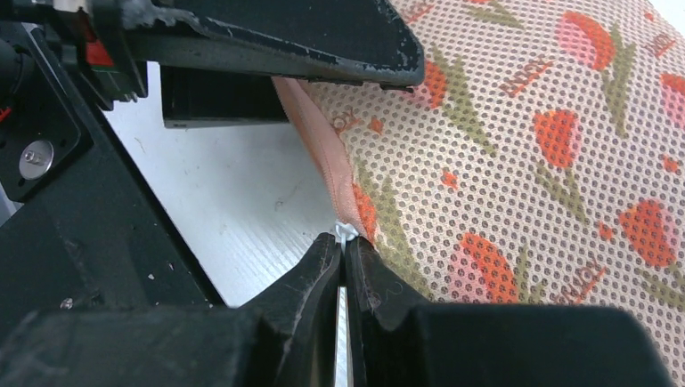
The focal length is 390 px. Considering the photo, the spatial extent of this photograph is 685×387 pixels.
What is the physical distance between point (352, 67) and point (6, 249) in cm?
29.3

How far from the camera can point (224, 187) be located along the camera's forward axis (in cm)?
23.6

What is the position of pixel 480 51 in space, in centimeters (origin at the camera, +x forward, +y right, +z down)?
(14.6, 5.3, -5.4)

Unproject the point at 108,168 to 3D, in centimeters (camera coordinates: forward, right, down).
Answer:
(26.3, -15.8, -1.7)

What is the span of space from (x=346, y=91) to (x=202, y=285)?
0.147 meters

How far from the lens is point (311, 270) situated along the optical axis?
10.3 cm

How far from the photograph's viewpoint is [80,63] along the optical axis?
0.325 feet

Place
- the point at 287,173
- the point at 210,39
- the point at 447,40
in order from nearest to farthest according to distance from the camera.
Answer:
the point at 210,39, the point at 447,40, the point at 287,173

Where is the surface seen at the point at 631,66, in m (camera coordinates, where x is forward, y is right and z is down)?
(0.141, 0.108, -0.048)

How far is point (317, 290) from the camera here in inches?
3.57

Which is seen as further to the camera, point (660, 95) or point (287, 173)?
point (287, 173)

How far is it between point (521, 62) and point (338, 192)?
8.4 centimetres

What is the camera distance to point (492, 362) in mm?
30

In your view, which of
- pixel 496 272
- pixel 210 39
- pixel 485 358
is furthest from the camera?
pixel 496 272

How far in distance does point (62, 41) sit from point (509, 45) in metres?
0.143

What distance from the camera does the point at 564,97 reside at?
0.136 meters

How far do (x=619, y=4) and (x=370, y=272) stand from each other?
0.497 feet

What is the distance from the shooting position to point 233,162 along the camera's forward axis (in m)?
0.238

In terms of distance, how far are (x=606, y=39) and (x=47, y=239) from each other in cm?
33.2

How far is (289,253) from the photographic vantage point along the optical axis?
214 millimetres

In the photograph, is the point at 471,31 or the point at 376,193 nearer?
the point at 376,193

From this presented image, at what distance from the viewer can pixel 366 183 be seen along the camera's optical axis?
131 millimetres
